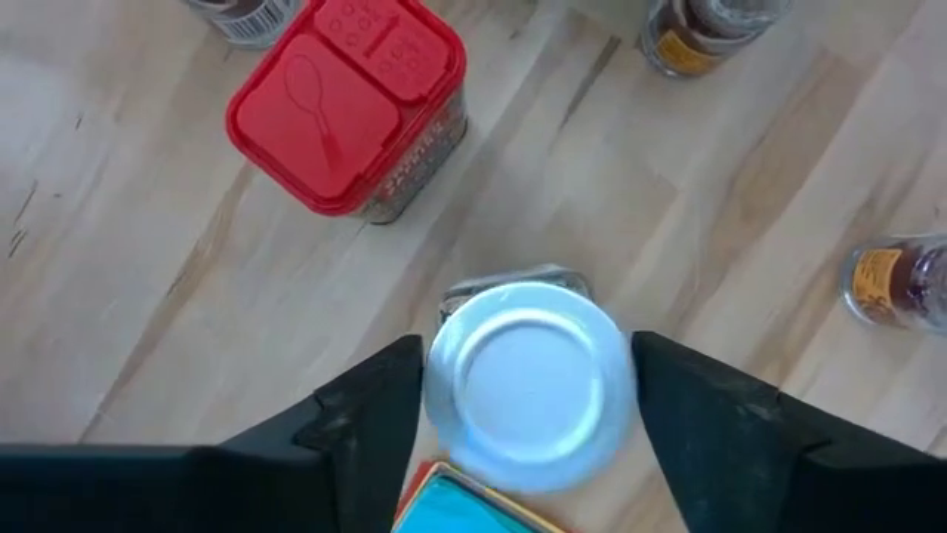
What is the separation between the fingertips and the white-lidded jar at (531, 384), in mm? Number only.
14
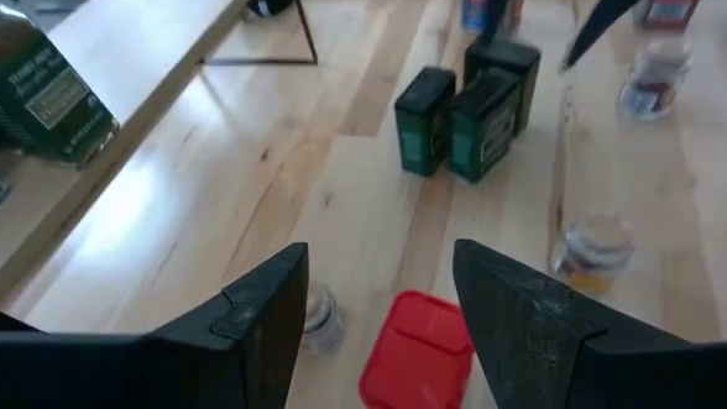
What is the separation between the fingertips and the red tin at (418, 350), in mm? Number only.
118
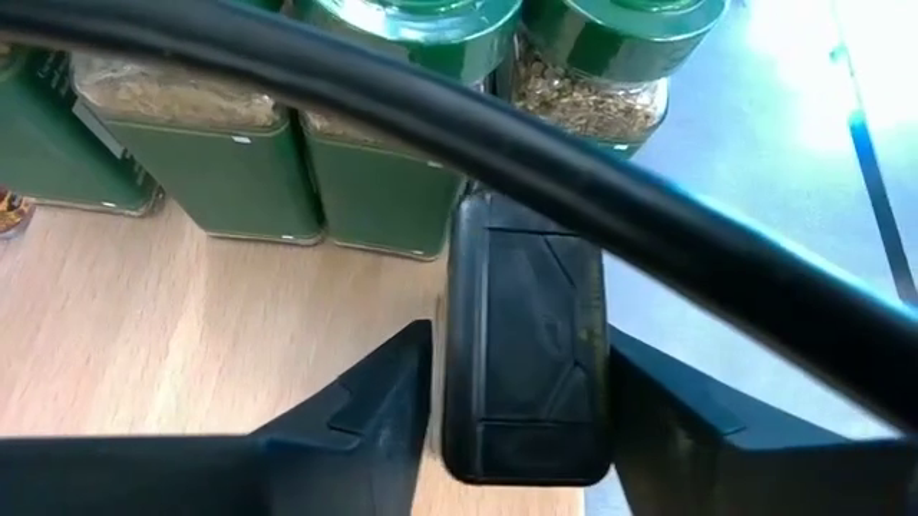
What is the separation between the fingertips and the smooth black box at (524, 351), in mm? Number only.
26
